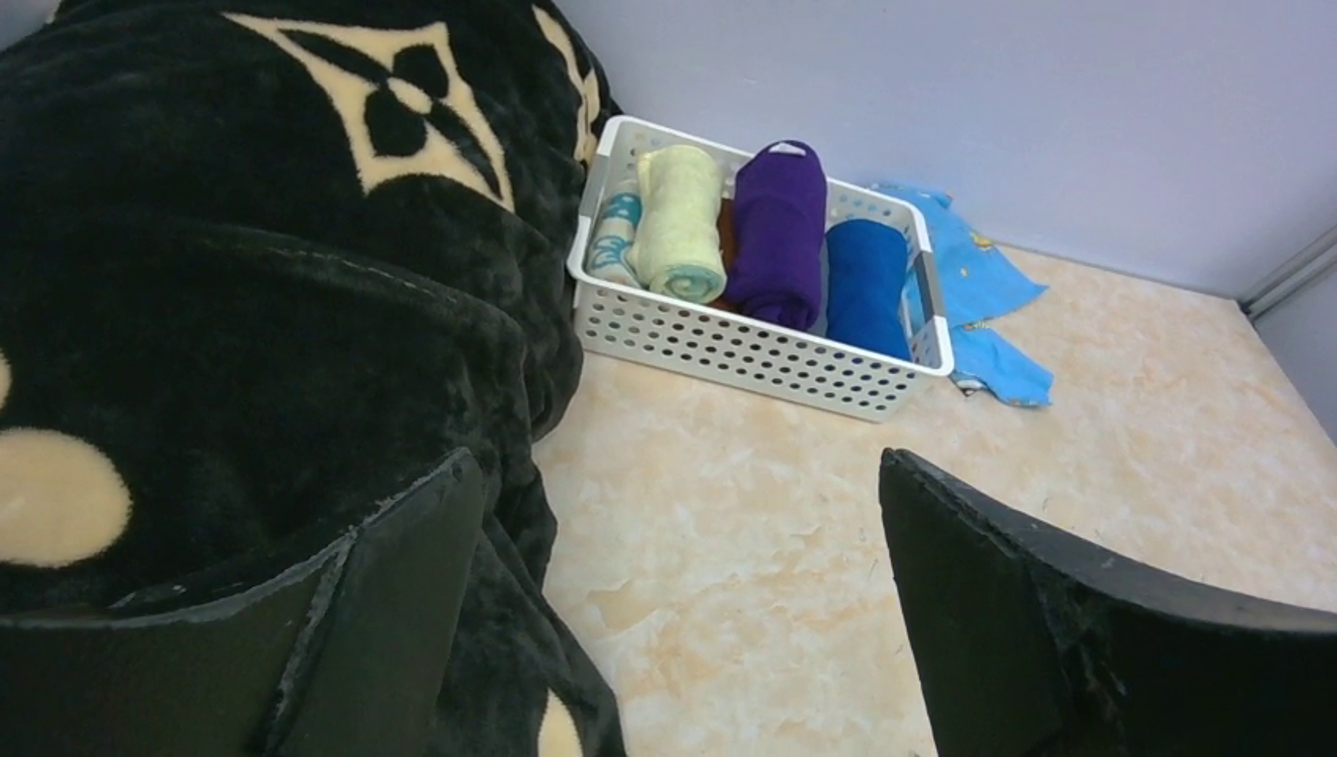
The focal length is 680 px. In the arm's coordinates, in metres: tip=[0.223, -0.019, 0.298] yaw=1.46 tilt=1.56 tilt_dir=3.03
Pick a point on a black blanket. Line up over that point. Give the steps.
Black blanket: at (294, 164)
Where the gripper would land: (561, 718)
Error right in the image ≈ -0.148 m
Error up in the image ≈ 0.168 m
Image right, in the arm's axes = (cos(yaw), sin(yaw)) = (cos(1.46), sin(1.46)) = (0.111, 0.994)
Image up, in the arm's axes = (-sin(yaw), cos(yaw)) = (-0.994, 0.111)
Move = error right × image right + error up × image up = -0.148 × (0.111, 0.994) + 0.168 × (-0.994, 0.111) = (-0.183, -0.128) m
Target = tip + move = (0.223, -0.019) + (-0.183, -0.128) = (0.040, -0.147) m
Distance to move = √((-0.183)² + (-0.128)²) = 0.223 m
Lined up before the move (within 0.02 m)? 0.223 ≥ 0.02, so no
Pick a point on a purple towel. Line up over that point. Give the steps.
Purple towel: at (773, 290)
Where the gripper would land: (561, 718)
Error right in the image ≈ 0.113 m
Error up in the image ≈ 0.270 m
Image right, in the arm's axes = (cos(yaw), sin(yaw)) = (cos(1.46), sin(1.46)) = (0.111, 0.994)
Image up, in the arm's axes = (-sin(yaw), cos(yaw)) = (-0.994, 0.111)
Move = error right × image right + error up × image up = 0.113 × (0.111, 0.994) + 0.270 × (-0.994, 0.111) = (-0.256, 0.142) m
Target = tip + move = (0.223, -0.019) + (-0.256, 0.142) = (-0.033, 0.123) m
Distance to move = √((-0.256)² + 0.142²) = 0.293 m
Lined up before the move (within 0.02 m)? 0.293 ≥ 0.02, so no
